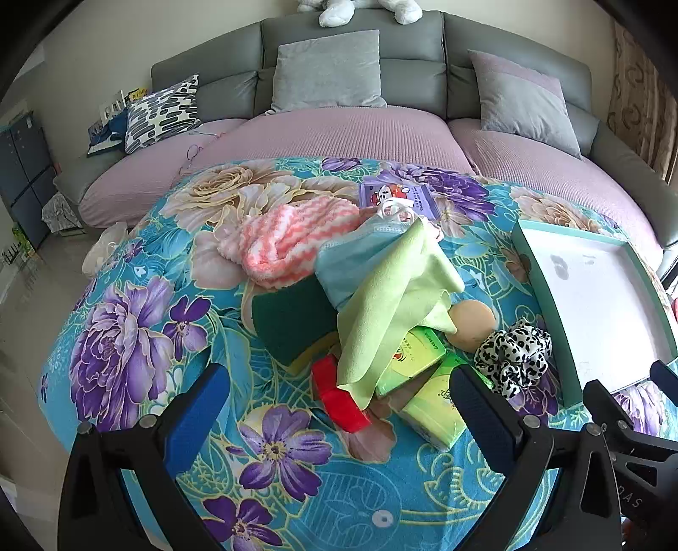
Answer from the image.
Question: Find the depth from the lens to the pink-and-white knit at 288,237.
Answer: 26.8 cm

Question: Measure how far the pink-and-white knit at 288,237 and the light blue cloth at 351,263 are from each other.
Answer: 10.6 cm

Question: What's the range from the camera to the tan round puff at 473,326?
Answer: 20.6 cm

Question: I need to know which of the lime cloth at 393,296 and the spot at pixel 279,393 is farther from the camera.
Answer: the spot at pixel 279,393

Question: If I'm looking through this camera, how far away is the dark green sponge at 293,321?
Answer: 20.3 cm

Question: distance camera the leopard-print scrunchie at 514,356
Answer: 15.9 cm

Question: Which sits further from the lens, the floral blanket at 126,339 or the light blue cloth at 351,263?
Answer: the floral blanket

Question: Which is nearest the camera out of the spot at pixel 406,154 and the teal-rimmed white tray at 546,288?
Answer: the teal-rimmed white tray at 546,288

